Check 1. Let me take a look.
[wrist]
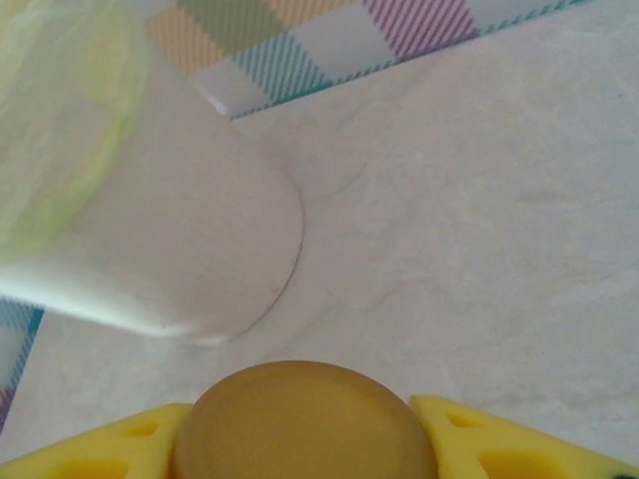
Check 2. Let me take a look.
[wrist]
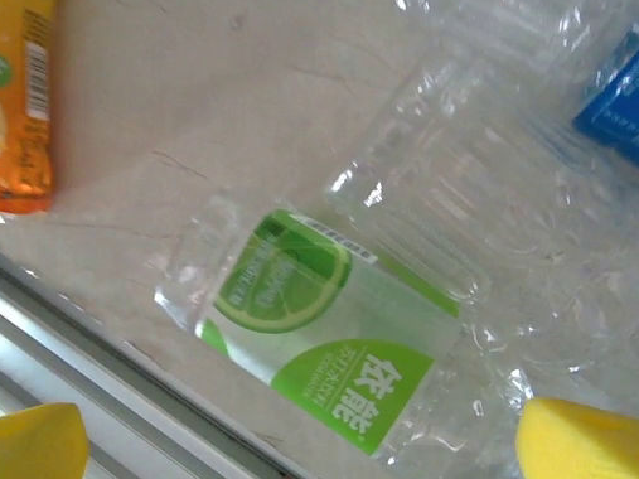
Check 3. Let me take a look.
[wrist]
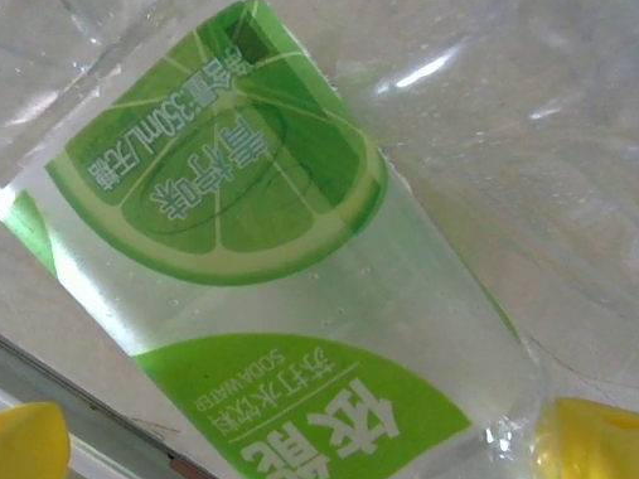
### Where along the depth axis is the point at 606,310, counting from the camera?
5.2 inches, roughly.

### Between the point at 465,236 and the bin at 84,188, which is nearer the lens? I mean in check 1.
Closer: the bin at 84,188

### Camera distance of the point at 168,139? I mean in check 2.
Around 9.2 inches.

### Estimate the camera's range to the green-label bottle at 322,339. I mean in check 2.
Somewhere near 6.3 inches.

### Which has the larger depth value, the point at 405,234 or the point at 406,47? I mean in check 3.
I think the point at 406,47.

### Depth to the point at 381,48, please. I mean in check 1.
That's 21.3 inches.

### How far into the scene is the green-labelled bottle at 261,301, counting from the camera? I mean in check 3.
The camera is 2.9 inches from the green-labelled bottle at 261,301.

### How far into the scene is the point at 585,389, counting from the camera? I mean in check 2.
Its depth is about 7.7 inches.

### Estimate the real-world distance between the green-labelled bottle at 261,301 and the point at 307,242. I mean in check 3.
It's about 0.4 inches.

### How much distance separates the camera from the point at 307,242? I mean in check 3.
About 2.8 inches from the camera.

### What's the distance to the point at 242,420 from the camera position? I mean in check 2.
Close to 9.1 inches.

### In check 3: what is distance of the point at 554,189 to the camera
I'd say 4.9 inches.

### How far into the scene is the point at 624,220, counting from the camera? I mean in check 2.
7.4 inches from the camera.

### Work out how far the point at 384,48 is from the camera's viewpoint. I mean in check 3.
The depth is 4.6 inches.

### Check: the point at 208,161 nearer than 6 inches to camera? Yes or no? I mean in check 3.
Yes

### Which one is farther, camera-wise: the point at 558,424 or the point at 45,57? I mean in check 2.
The point at 45,57 sits farther back.

